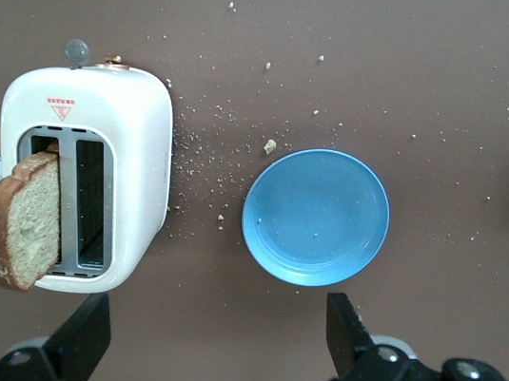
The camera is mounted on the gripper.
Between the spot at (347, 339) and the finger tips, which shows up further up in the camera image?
The finger tips
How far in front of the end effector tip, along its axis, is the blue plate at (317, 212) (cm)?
34.5 centimeters
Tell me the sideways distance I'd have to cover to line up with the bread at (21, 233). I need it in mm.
Left 168 millimeters
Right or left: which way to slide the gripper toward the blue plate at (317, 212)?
Right
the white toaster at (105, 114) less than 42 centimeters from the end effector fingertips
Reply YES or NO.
YES
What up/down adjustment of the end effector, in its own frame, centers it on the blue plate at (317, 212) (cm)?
Down 3.9 centimeters
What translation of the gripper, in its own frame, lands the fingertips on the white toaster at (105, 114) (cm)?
Left 11.0 centimeters, up 8.9 centimeters, forward 16.6 centimeters
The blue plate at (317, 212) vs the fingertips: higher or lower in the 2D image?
Higher
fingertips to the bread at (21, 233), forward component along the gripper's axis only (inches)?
5.1 inches
